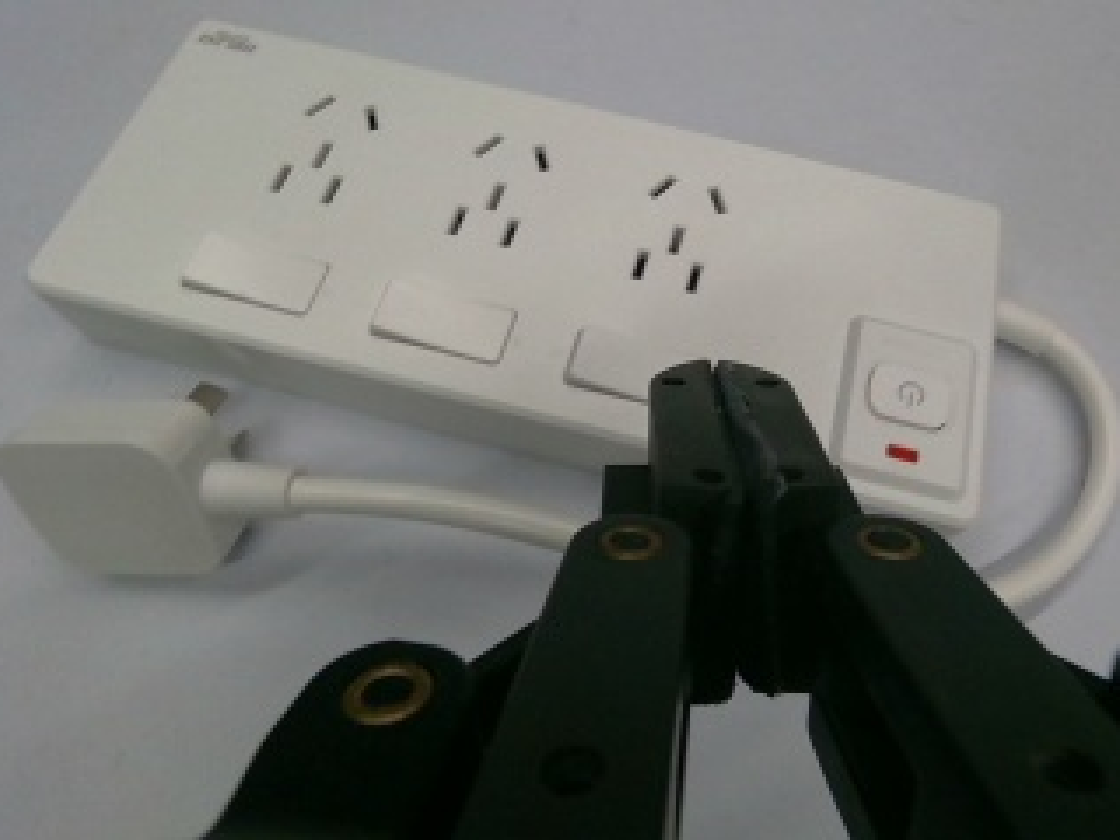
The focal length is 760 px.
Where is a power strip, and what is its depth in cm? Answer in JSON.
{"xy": [435, 250], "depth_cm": 17.5}
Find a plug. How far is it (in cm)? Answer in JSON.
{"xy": [103, 463], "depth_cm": 14.1}
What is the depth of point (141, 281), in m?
0.169
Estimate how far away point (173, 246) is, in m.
0.172
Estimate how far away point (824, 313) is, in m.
0.174
